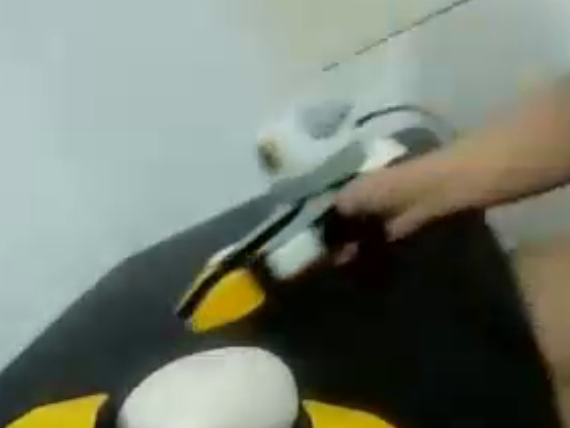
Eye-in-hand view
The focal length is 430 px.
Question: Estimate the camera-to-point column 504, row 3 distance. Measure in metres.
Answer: 0.599

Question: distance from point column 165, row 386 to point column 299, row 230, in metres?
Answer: 0.194

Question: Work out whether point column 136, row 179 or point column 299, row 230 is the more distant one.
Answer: point column 136, row 179

